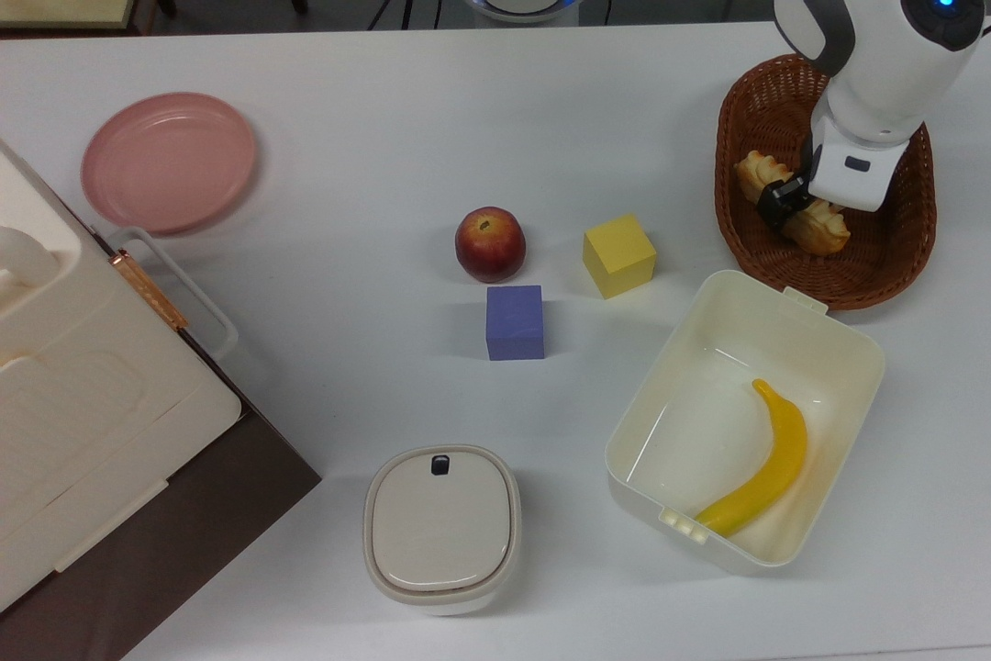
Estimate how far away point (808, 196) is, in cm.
84.7
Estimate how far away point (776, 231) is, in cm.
91.4
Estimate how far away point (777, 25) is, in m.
0.705
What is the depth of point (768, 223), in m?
0.867
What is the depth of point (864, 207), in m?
0.727
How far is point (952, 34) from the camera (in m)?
0.600
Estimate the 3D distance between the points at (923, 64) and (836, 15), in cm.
8.2
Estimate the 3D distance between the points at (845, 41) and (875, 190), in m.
0.135
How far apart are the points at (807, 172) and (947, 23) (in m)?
0.226
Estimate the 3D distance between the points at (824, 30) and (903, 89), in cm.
7.9
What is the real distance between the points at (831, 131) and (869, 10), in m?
0.119
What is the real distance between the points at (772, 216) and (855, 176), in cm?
13.9
